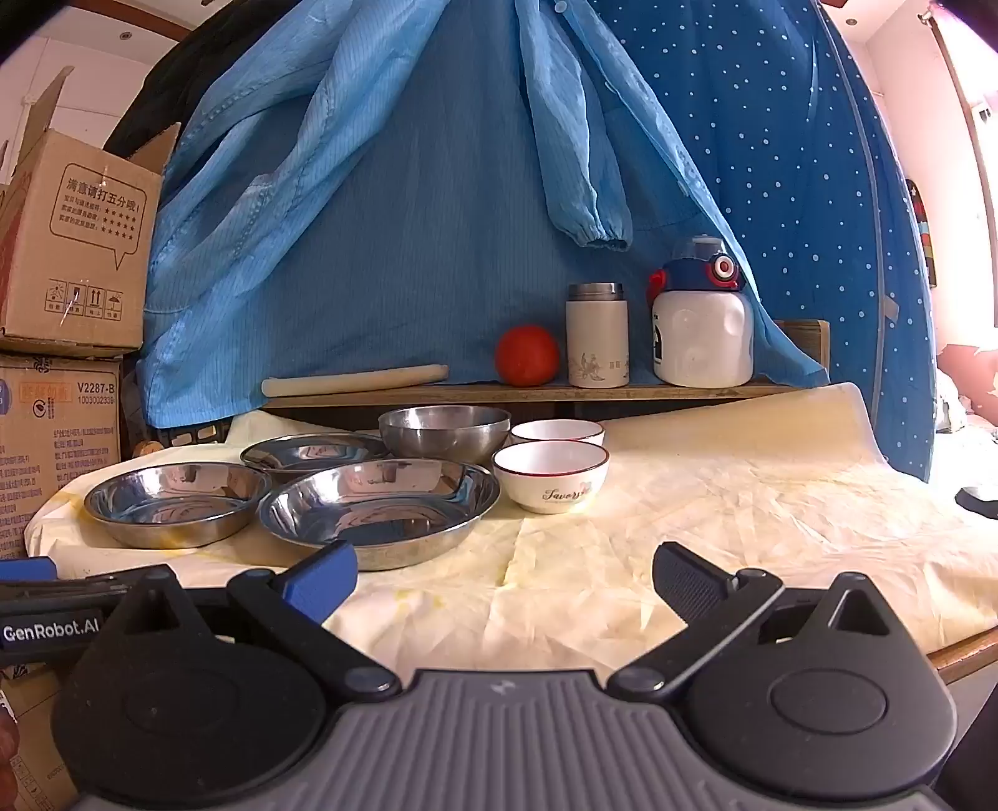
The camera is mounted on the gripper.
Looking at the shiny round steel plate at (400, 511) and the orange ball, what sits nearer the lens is the shiny round steel plate.
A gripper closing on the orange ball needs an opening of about 7.0 cm.
